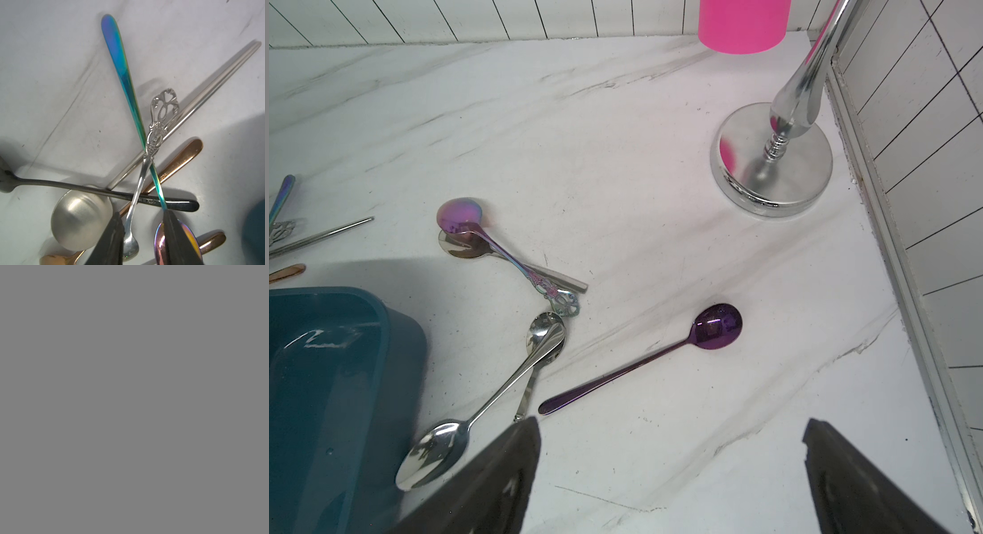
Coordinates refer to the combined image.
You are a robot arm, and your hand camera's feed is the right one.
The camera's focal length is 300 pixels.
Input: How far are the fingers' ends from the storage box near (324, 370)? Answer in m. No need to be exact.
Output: The storage box near (324, 370) is 0.38 m away.
